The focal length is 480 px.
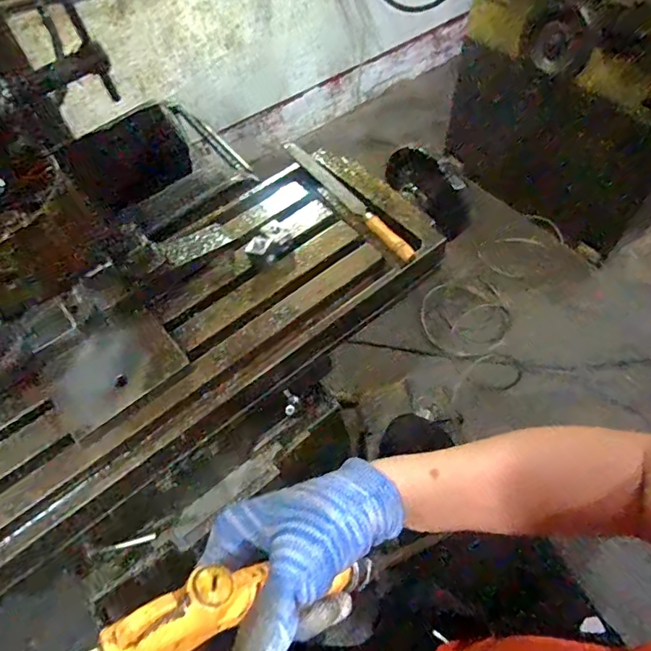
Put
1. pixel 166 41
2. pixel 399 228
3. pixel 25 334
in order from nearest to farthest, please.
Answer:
1. pixel 25 334
2. pixel 399 228
3. pixel 166 41

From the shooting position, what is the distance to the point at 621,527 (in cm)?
30.1

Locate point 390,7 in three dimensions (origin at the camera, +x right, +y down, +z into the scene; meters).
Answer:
(0.242, -1.189, 1.795)

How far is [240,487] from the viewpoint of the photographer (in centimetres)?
61.5

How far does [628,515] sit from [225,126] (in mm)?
1811

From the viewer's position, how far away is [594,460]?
317 mm

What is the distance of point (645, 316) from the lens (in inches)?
24.74

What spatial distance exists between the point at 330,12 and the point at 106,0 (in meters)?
0.793

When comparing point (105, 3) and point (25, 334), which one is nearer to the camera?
point (25, 334)

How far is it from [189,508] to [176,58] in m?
1.455

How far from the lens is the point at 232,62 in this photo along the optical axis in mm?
1664

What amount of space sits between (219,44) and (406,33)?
78.8 cm

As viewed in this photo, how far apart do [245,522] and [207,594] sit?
0.058 meters

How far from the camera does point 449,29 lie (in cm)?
215.5

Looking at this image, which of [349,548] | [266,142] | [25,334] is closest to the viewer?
[349,548]

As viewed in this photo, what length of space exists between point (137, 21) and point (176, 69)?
168 millimetres

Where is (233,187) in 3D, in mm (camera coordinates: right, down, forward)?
(-124, -186, 648)

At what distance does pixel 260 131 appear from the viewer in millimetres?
1907

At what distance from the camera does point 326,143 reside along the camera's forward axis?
7.169 ft

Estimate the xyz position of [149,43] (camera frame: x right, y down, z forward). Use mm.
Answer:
(-534, -854, 1455)

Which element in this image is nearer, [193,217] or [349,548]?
[349,548]

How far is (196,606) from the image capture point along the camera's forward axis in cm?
18.8

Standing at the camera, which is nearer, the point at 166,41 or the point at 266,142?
the point at 166,41
